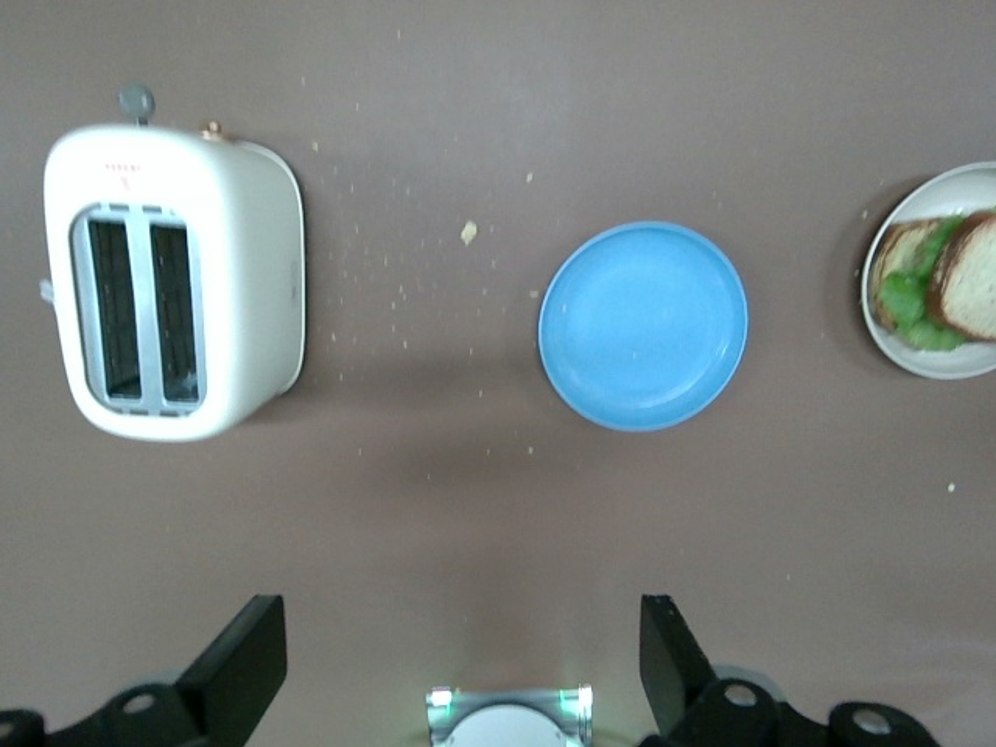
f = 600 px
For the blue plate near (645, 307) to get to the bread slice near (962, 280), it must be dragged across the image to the right.
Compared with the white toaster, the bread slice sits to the right in the photo.
